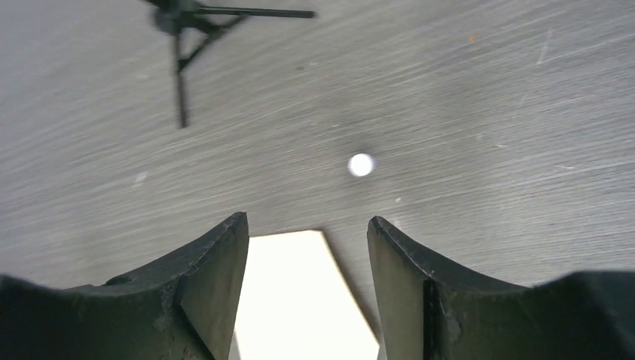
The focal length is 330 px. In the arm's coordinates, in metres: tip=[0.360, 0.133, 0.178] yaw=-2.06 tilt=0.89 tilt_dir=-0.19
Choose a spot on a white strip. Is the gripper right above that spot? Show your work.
White strip: at (300, 322)
Spot straight below the gripper: (370, 197)
Error right in the image ≈ -0.072 m
Error up in the image ≈ -0.132 m
Image right, in the arm's axes = (cos(yaw), sin(yaw)) = (cos(-2.06), sin(-2.06)) = (-0.470, -0.883)
Image up, in the arm's axes = (-sin(yaw), cos(yaw)) = (0.883, -0.470)
Move = error right × image right + error up × image up = -0.072 × (-0.470, -0.883) + (-0.132) × (0.883, -0.470) = (-0.083, 0.126) m
Target = tip + move = (0.360, 0.133) + (-0.083, 0.126) = (0.277, 0.259) m
Length of the move = √((-0.083)² + 0.126²) = 0.151 m
Lined up (within 0.02 m)? 0.151 ≥ 0.02, so no
